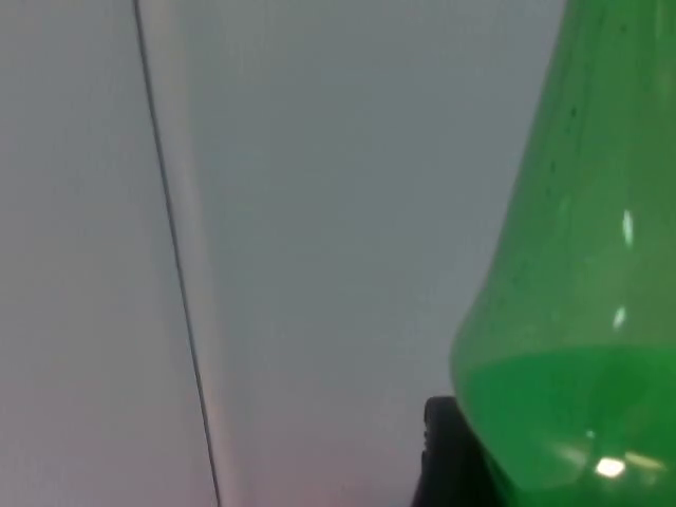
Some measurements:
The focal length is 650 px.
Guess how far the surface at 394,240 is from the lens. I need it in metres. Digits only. 0.416
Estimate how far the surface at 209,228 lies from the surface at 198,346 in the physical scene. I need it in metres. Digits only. 0.086
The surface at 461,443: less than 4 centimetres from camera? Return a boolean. false
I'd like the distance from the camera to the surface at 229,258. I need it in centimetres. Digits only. 43.1
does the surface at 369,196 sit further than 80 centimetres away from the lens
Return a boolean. false
